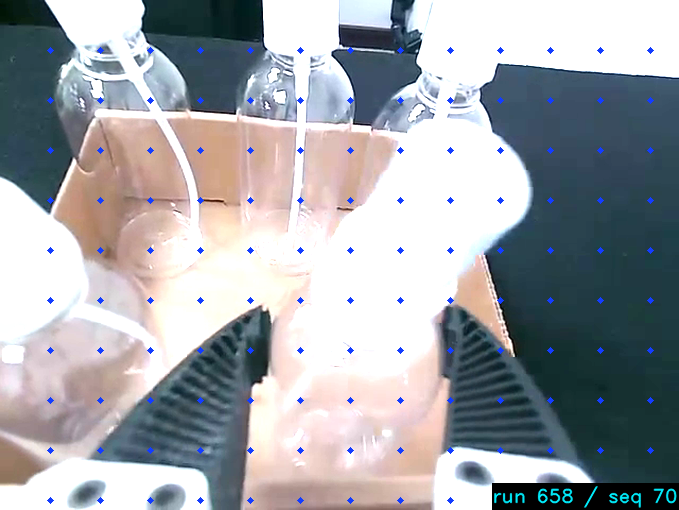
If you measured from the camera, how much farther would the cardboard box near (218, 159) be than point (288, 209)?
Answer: 1.3 inches.
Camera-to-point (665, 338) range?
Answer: It's 9.0 inches away.
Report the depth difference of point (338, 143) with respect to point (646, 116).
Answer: Estimated -5.9 inches.
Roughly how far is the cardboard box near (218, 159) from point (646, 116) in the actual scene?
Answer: The distance is about 11.6 inches.
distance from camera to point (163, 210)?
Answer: Its depth is about 8.1 inches.
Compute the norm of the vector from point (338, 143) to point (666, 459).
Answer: Best guess: 7.2 inches.
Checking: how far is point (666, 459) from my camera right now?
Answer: About 7.6 inches from the camera.
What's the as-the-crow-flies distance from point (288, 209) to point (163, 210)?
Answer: Straight line: 2.1 inches.
